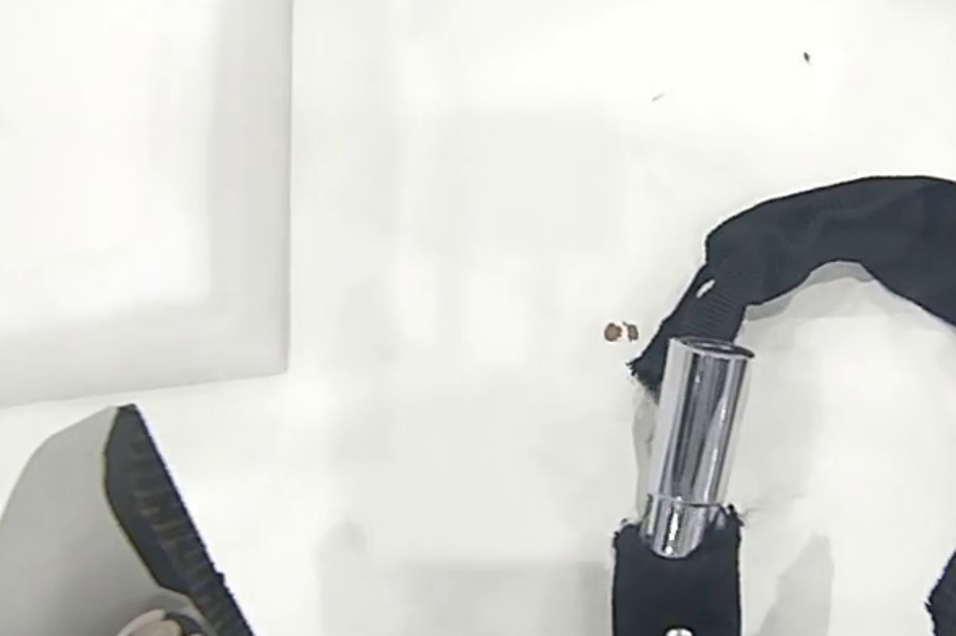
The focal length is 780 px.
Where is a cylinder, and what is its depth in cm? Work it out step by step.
Position in the image: (706, 371)
Edges: (672, 557), (711, 340)
Span in the image = sqrt((711 - 672)^2 + (557 - 340)^2) = 220 px
True span ≈ 4.9 cm
Distance from the camera = focal length * true span / span in the image = 780 * 4.9 / 220 = 17.4 cm
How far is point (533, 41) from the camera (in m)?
0.24
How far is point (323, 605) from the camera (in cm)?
20.1
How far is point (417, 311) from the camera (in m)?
0.22
